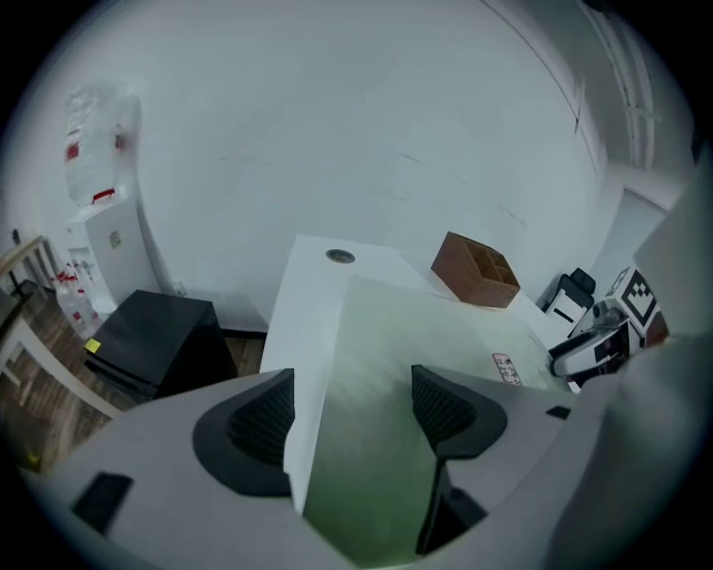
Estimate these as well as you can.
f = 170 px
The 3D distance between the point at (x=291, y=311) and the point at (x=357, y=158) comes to 0.572 m.
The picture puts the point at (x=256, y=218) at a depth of 0.561 m.
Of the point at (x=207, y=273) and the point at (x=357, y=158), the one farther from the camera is the point at (x=207, y=273).
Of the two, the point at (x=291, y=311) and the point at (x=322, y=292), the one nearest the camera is the point at (x=291, y=311).
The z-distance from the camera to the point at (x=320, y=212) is 0.600 m.
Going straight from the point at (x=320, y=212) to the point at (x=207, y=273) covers 0.599 m.
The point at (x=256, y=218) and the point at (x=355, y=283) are 0.521 m apart.
